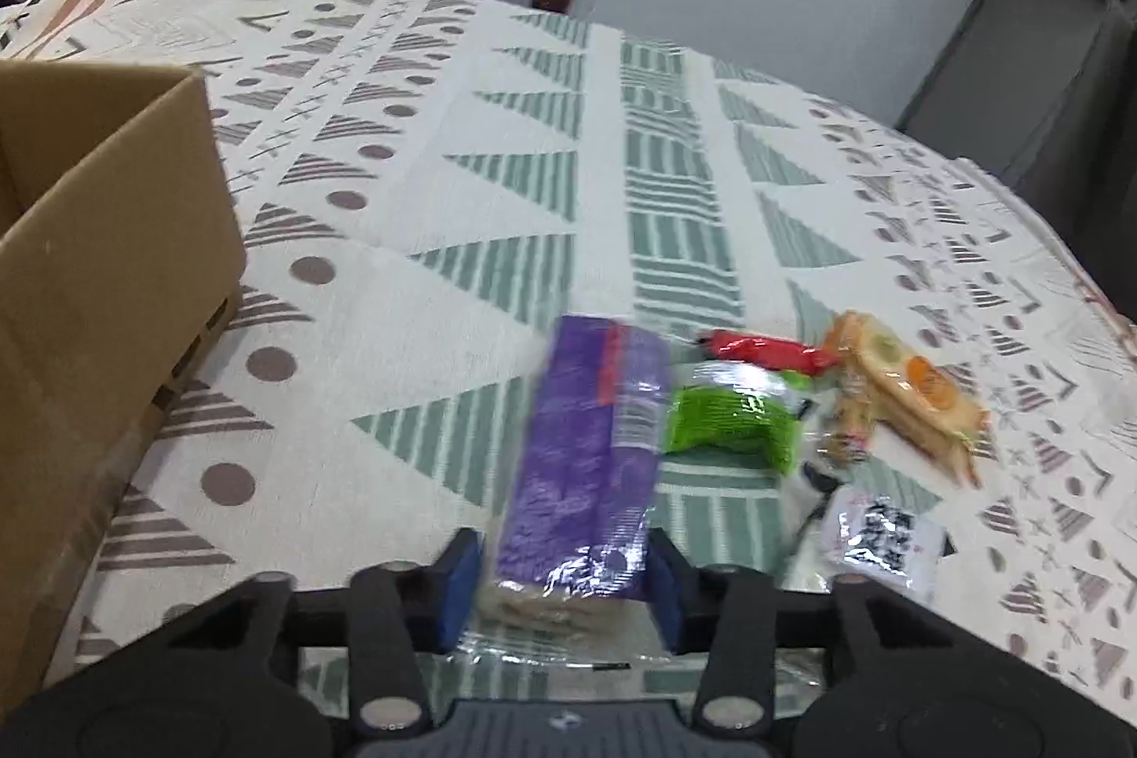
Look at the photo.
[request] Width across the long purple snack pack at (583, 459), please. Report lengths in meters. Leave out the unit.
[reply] 0.036
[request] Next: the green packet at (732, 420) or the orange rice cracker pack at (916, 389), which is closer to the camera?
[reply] green packet
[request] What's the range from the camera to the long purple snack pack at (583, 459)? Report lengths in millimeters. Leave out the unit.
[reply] 151
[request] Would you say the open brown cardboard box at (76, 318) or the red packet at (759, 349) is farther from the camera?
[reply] red packet
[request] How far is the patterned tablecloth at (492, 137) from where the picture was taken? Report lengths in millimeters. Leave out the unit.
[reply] 303
